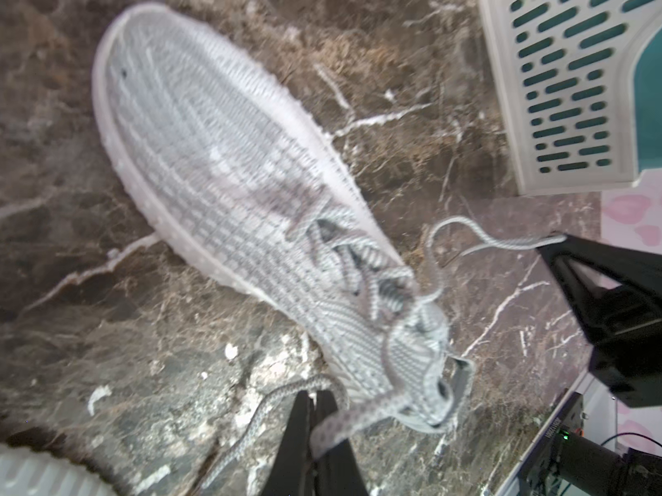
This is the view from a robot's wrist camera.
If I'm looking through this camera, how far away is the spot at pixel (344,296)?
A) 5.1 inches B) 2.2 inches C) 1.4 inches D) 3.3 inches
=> A
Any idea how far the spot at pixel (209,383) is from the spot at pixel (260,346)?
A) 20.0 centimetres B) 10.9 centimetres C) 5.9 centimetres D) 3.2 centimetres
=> D
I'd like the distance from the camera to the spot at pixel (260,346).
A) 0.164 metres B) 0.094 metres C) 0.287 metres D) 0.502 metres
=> A
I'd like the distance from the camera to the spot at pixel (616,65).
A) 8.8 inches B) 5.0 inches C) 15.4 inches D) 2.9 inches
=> A
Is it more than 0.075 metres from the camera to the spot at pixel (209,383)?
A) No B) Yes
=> B
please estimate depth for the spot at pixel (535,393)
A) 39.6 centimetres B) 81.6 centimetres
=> A
